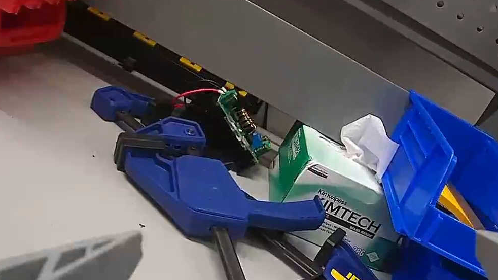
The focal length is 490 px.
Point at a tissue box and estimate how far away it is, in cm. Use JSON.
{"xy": [311, 164], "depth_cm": 43.4}
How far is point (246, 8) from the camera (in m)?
0.475
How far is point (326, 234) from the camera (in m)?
0.446
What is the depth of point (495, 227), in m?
0.422
